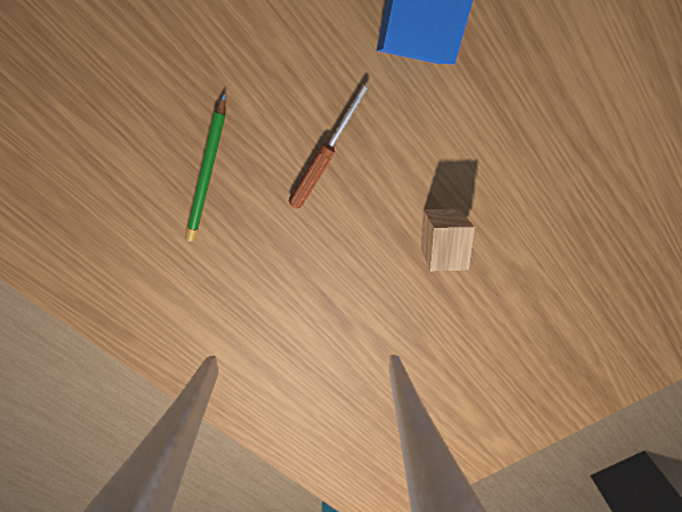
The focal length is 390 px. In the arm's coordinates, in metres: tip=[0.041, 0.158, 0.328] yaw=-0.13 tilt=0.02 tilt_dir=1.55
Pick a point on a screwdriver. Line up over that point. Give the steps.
Screwdriver: pixel (321, 159)
Where the gripper would land: (325, 162)
Error right in the picture ≈ -0.003 m
Error up in the picture ≈ 0.002 m
Picture right, in the arm's axes = (cos(yaw), sin(yaw)) = (cos(-0.13), sin(-0.13)) = (0.992, -0.130)
Picture up, in the arm's axes = (-sin(yaw), cos(yaw)) = (0.130, 0.992)
Move = error right * picture right + error up * picture up = -0.003 * (0.992, -0.130) + 0.002 * (0.130, 0.992) = (-0.003, 0.002) m
Goal = tip + move = (0.041, 0.158) + (-0.003, 0.002) = (0.038, 0.160) m
Length of the move = sqrt((-0.003)^2 + 0.002^2) = 0.004 m
Lined up before the move (within 0.02 m)? 0.004 < 0.02, so yes
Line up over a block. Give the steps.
Block: pixel (446, 239)
Where the gripper would land: (325, 162)
Error right in the picture ≈ 0.108 m
Error up in the picture ≈ -0.062 m
Picture right, in the arm's axes = (cos(yaw), sin(yaw)) = (cos(-0.13), sin(-0.13)) = (0.992, -0.130)
Picture up, in the arm's axes = (-sin(yaw), cos(yaw)) = (0.130, 0.992)
Move = error right * picture right + error up * picture up = 0.108 * (0.992, -0.130) + (-0.062) * (0.130, 0.992) = (0.099, -0.076) m
Goal = tip + move = (0.041, 0.158) + (0.099, -0.076) = (0.140, 0.082) m
Length of the move = sqrt(0.099^2 + (-0.076)^2) = 0.125 m
Lined up before the move (within 0.02 m)? 0.125 >= 0.02, so no
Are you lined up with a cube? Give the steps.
Cube: pixel (424, 28)
Where the gripper would land: (325, 162)
Error right in the picture ≈ 0.071 m
Error up in the picture ≈ 0.101 m
Picture right, in the arm's axes = (cos(yaw), sin(yaw)) = (cos(-0.13), sin(-0.13)) = (0.992, -0.130)
Picture up, in the arm's axes = (-sin(yaw), cos(yaw)) = (0.130, 0.992)
Move = error right * picture right + error up * picture up = 0.071 * (0.992, -0.130) + 0.101 * (0.130, 0.992) = (0.084, 0.091) m
Goal = tip + move = (0.041, 0.158) + (0.084, 0.091) = (0.125, 0.249) m
Length of the move = sqrt(0.084^2 + 0.091^2) = 0.124 m
Lined up (within 0.02 m)? 0.124 >= 0.02, so no
